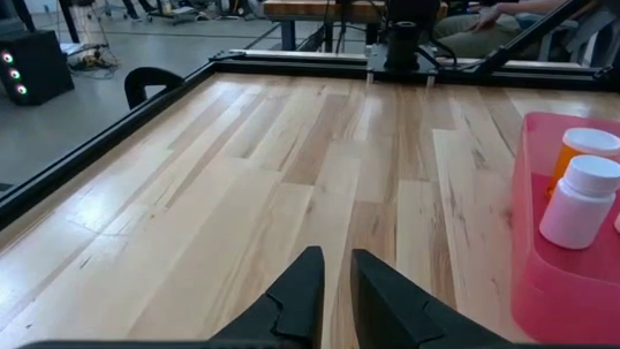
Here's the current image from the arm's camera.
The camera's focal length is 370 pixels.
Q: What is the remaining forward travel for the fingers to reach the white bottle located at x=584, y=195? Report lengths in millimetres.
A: 177 millimetres in the pointing direction.
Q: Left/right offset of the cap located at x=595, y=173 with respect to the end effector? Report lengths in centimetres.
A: I'd say 20.6 centimetres to the right.
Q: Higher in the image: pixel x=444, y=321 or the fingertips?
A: In the image, the fingertips appear higher than pixel x=444, y=321.
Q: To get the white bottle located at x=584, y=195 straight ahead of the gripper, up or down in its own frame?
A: You'd move down.
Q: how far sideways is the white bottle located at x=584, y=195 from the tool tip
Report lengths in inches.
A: Just about 8.1 inches to the right.
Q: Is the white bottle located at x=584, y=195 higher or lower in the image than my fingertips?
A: In the image, the white bottle located at x=584, y=195 appears higher than the fingertips.
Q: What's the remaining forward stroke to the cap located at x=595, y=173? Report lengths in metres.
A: 0.173 metres in the pointing direction.
